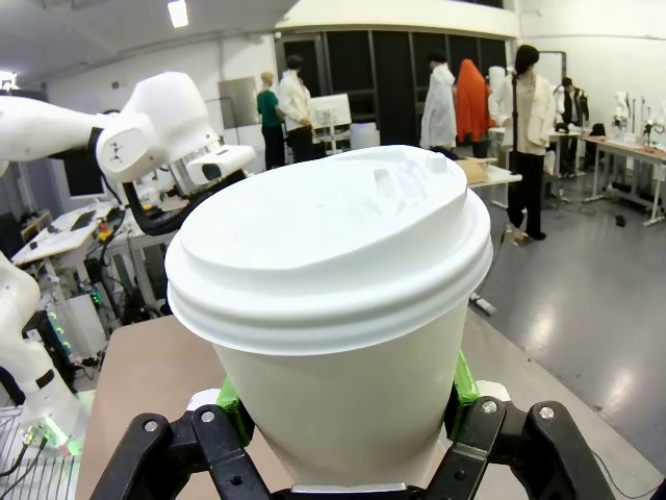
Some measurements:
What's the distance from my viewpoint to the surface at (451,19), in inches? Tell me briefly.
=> Looking through the camera, the surface at (451,19) is about 222.1 inches away.
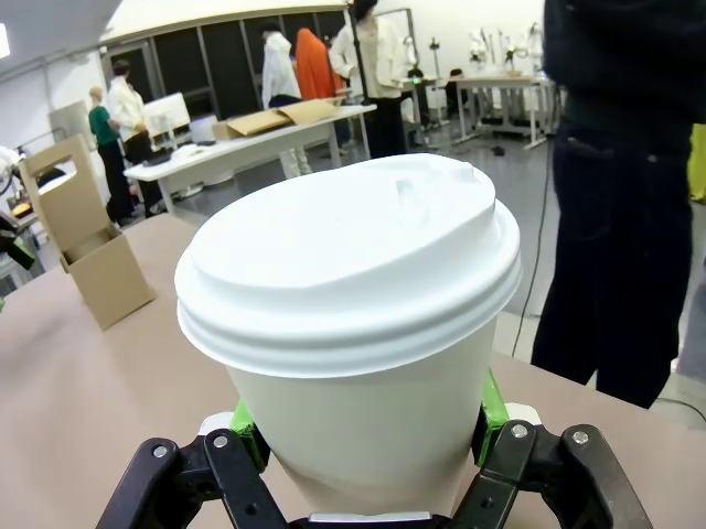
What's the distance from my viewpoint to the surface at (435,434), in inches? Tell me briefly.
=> Looking through the camera, the surface at (435,434) is about 3.5 inches away.
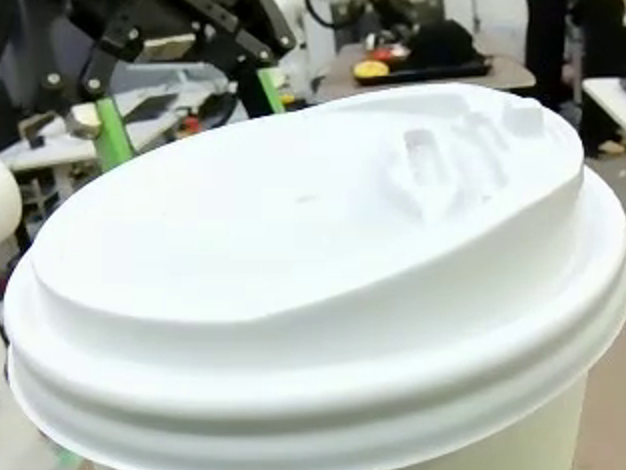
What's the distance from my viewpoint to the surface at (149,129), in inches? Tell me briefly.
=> Looking through the camera, the surface at (149,129) is about 89.8 inches away.
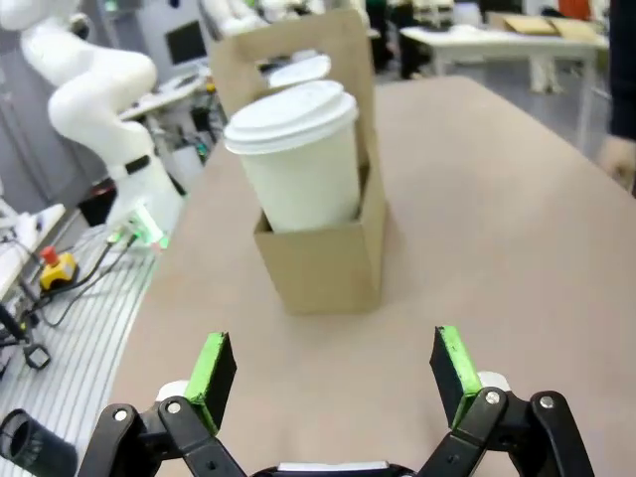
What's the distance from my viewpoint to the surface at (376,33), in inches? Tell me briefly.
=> Looking through the camera, the surface at (376,33) is about 148.7 inches away.
